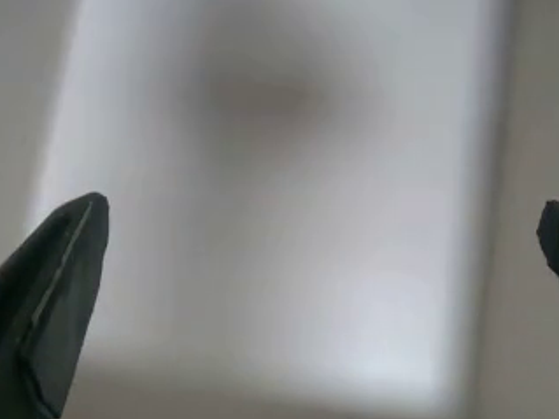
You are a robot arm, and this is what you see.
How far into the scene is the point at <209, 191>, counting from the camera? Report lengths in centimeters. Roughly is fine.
41 centimeters
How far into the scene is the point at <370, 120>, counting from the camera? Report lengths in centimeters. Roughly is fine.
41 centimeters
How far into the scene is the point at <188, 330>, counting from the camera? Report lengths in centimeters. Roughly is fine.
40 centimeters
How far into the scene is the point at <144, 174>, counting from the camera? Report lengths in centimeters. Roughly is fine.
41 centimeters
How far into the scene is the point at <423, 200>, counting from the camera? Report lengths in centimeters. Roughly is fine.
40 centimeters
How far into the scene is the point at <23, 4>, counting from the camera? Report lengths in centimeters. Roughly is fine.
36 centimeters
